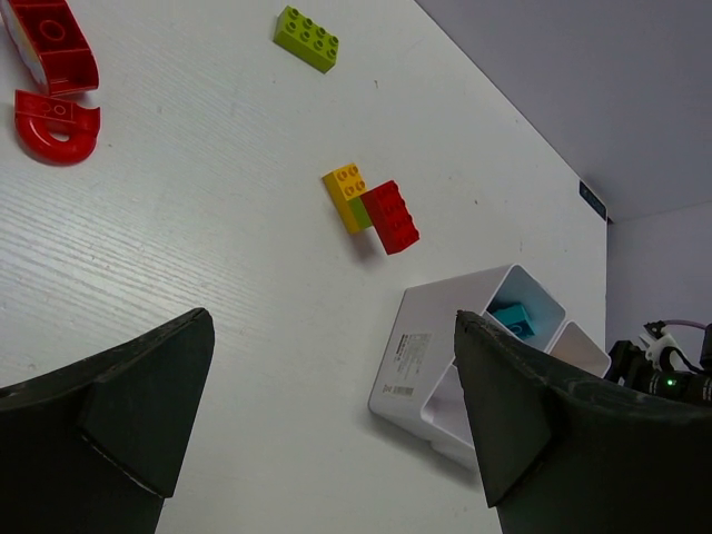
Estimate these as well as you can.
Input: To put the lime green brick @ (297, 33) at the yellow brick @ (345, 184), which way in the frame must it move? Answer with up or down.
Output: down
Input: Please state whether the lime green brick @ (297, 33) is down or up from the red lego @ (384, 205) in the image frame.
Output: up
Input: With the gripper camera view in mind, would the red lego @ (384, 205) be narrower than 80 mm? (yes/no)
Output: yes
